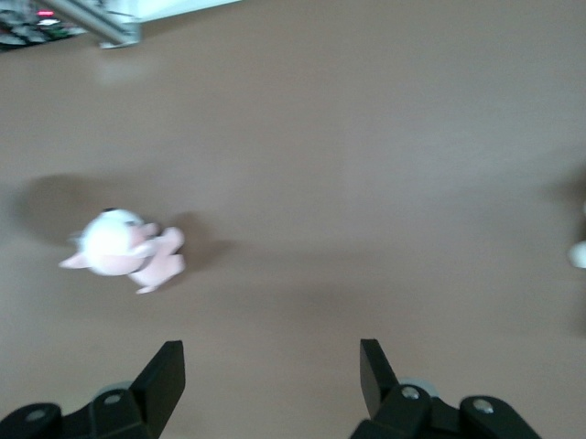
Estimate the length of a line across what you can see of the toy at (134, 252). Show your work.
True span: about 19.7 cm
Endpoints: (80, 234), (183, 269)
Span in pixels = sqrt((183 - 80)^2 + (269 - 234)^2) = 109 px
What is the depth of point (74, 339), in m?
0.81
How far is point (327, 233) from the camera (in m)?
0.63
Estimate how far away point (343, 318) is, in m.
0.63
